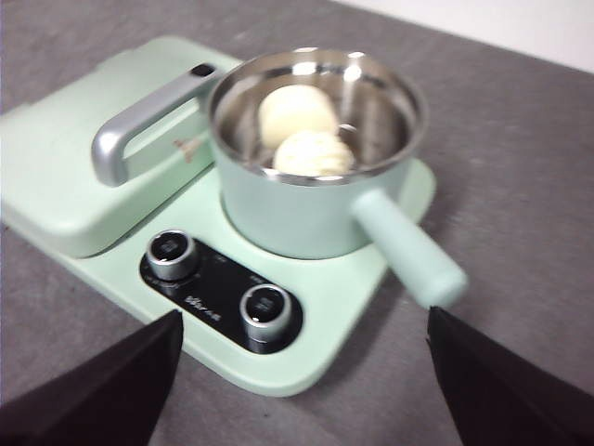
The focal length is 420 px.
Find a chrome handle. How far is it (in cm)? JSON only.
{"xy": [140, 125], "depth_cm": 31.3}
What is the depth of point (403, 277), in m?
0.250
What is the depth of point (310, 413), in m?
0.300
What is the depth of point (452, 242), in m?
0.406
